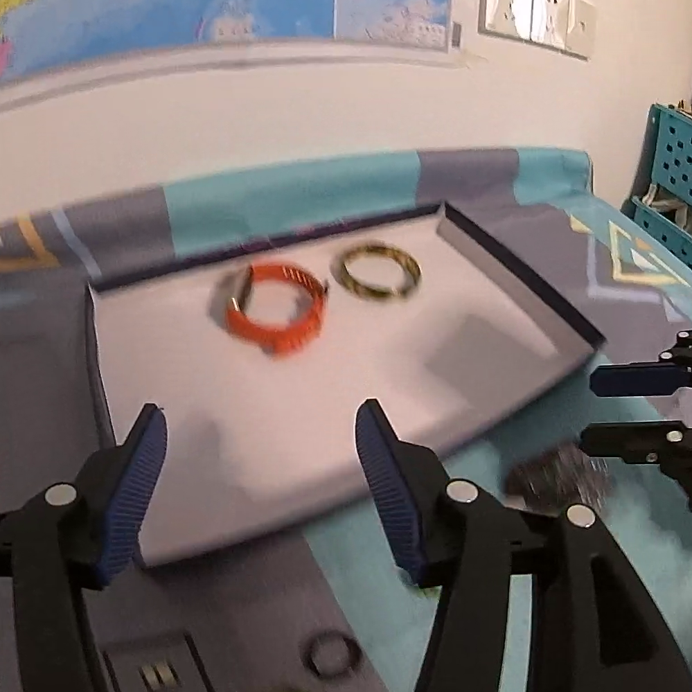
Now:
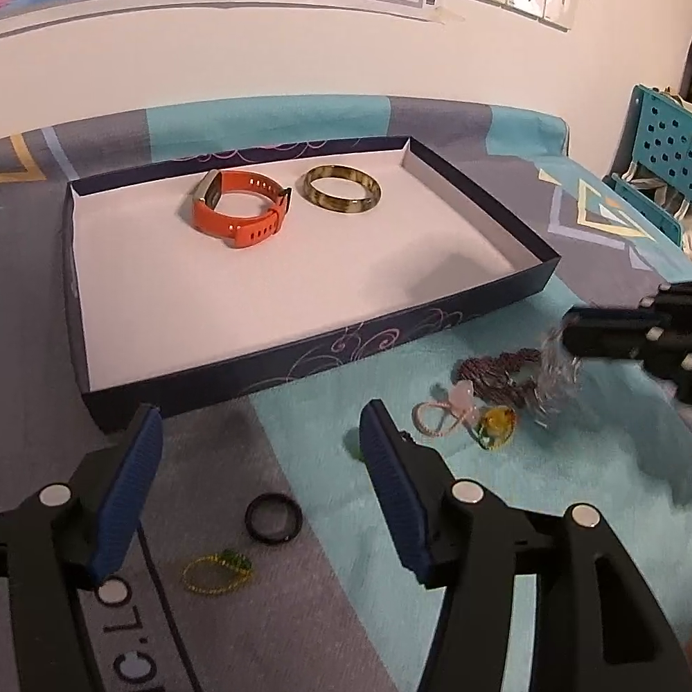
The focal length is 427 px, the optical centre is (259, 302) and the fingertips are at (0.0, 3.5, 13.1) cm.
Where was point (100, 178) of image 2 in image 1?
[122, 277]
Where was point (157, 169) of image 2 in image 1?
[182, 264]
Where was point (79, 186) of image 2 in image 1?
[98, 286]
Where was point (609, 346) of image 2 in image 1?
[634, 449]
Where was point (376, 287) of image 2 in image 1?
[426, 389]
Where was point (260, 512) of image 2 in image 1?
[319, 647]
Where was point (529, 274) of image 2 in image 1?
[578, 362]
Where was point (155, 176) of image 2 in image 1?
[180, 269]
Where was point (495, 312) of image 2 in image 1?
[542, 404]
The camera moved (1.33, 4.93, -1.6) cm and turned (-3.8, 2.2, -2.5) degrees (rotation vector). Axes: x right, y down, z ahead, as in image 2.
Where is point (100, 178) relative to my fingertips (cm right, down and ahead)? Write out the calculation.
In image 1: (122, 277)
Lens distortion: too large to triangulate
Estimated depth ≈ 28.3 cm
Right of the camera ≈ -11.4 cm
Down from the camera ≈ -8.9 cm
From the fingertips = (right, down, depth) − fingertips = (-11.4, -8.9, 28.3) − (0.0, 3.5, 13.1) = (-11.4, -12.4, 15.2) cm
Between the fingers? no
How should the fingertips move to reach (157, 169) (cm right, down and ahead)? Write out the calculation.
In image 1: (182, 264)
Lens distortion: too large to triangulate
Estimated depth ≈ 29.5 cm
Right of the camera ≈ -7.4 cm
Down from the camera ≈ -9.7 cm
From the fingertips = (right, down, depth) − fingertips = (-7.4, -9.7, 29.5) − (0.0, 3.5, 13.1) = (-7.4, -13.2, 16.4) cm
Between the fingers? no
